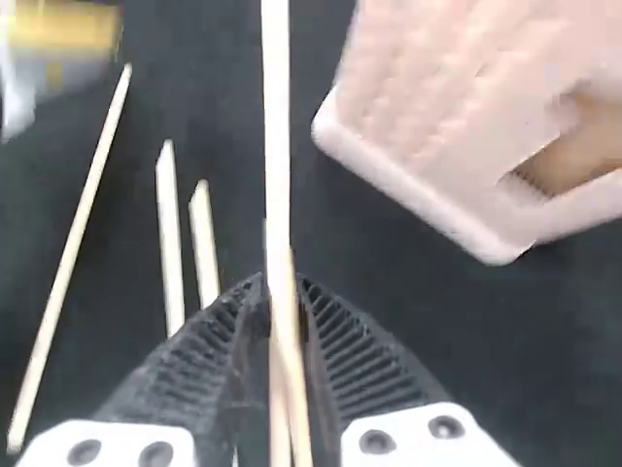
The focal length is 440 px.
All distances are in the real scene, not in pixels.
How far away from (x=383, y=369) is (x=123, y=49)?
0.228 metres

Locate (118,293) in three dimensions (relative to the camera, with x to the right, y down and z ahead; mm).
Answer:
(-89, 31, 210)

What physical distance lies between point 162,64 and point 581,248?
0.258 meters

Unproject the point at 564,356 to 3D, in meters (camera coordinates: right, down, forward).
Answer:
(0.138, 0.069, 0.236)

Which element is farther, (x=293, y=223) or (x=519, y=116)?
(x=293, y=223)

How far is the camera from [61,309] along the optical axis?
204mm

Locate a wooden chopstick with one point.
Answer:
[276, 146]

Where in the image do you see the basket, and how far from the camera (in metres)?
(438, 126), 0.206 metres

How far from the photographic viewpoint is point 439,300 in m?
0.233

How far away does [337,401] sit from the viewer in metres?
0.084

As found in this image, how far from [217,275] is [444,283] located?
119 millimetres

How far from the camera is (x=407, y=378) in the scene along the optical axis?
0.090 m

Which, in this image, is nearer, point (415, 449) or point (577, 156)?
point (415, 449)

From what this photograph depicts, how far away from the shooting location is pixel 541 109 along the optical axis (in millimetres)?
163

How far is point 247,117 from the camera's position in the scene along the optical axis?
244 millimetres

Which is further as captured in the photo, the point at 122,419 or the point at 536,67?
the point at 536,67

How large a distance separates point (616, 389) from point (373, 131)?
19.0 cm

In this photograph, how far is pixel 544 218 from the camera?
8.44 inches

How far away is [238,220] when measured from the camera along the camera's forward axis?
0.228 meters
